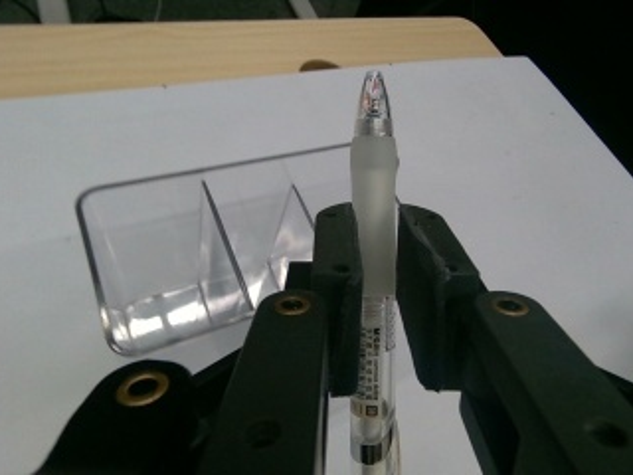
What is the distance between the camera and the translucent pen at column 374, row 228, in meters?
Estimated at 0.094 m.
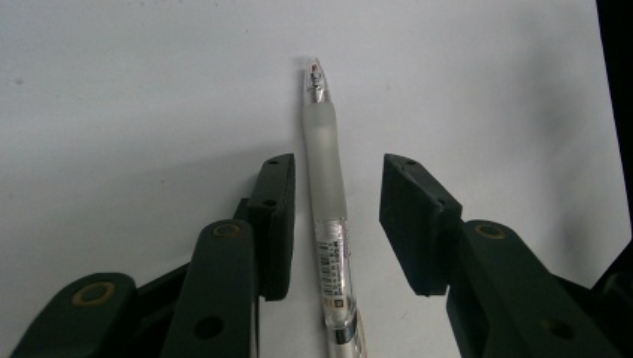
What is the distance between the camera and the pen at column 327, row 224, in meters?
Estimated at 0.106 m.
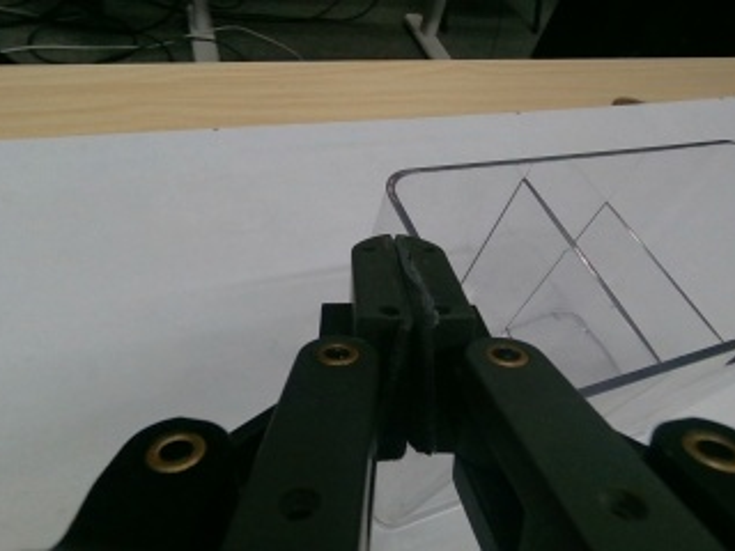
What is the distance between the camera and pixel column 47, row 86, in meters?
Estimated at 0.291 m.
